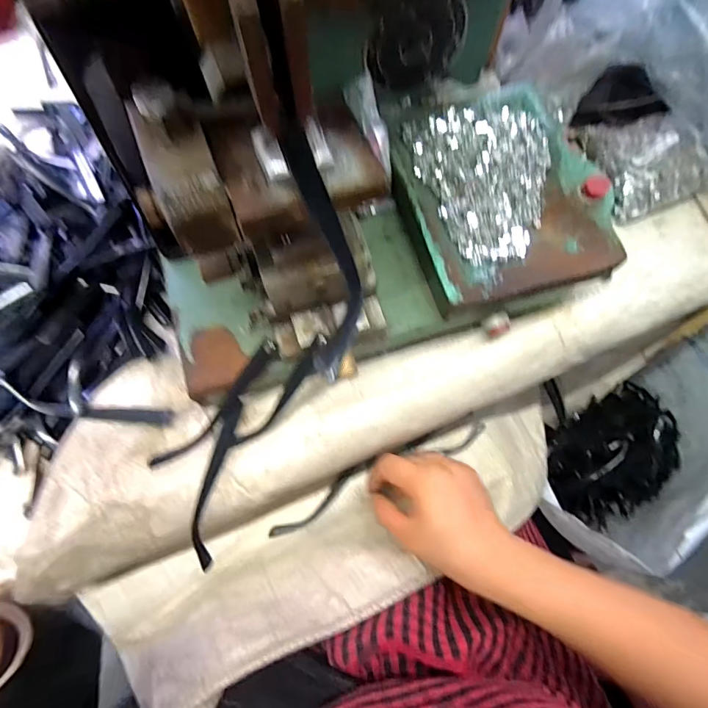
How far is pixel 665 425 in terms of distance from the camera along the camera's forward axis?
0.88m

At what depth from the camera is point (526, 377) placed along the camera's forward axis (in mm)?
393

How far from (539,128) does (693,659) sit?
0.42 meters

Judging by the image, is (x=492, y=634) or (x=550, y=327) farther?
(x=550, y=327)

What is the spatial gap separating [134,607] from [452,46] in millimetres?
571

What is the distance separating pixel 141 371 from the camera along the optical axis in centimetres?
36.2

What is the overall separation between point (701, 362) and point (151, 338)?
1.02m

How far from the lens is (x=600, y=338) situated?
16.12 inches

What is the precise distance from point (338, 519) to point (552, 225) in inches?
13.62

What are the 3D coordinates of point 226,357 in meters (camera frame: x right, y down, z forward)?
(-0.103, 0.003, 0.334)

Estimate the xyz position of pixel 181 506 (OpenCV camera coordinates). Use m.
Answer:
(-0.139, 0.122, 0.331)

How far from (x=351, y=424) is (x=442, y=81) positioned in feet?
1.03

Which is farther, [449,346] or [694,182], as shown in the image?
[694,182]

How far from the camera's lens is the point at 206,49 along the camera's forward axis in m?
0.16

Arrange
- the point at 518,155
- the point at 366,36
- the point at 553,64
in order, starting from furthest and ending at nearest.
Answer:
the point at 553,64
the point at 518,155
the point at 366,36

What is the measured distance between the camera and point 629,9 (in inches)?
14.65

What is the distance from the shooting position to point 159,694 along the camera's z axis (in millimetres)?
309

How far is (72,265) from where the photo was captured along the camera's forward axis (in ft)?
1.18

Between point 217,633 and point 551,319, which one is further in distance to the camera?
point 551,319

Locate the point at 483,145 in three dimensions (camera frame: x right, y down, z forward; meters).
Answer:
(0.116, -0.187, 0.369)

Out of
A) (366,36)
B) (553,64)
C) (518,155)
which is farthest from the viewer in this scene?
(553,64)

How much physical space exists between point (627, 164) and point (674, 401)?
728 millimetres

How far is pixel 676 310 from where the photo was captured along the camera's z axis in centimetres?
43.0
